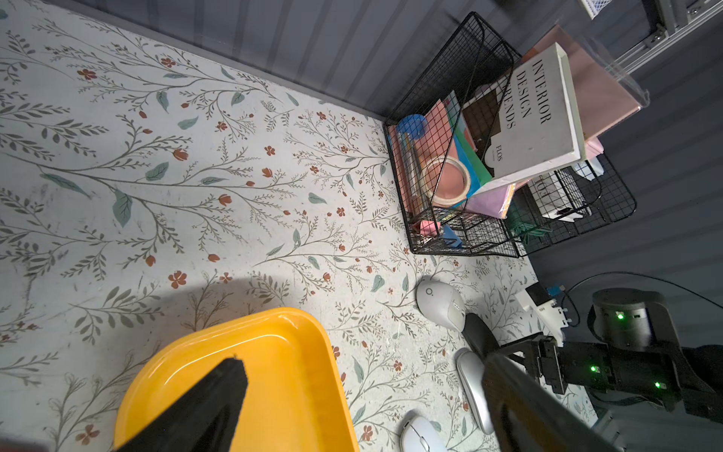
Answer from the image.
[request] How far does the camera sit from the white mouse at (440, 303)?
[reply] approx. 42 cm
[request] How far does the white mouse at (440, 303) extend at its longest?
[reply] approx. 9 cm
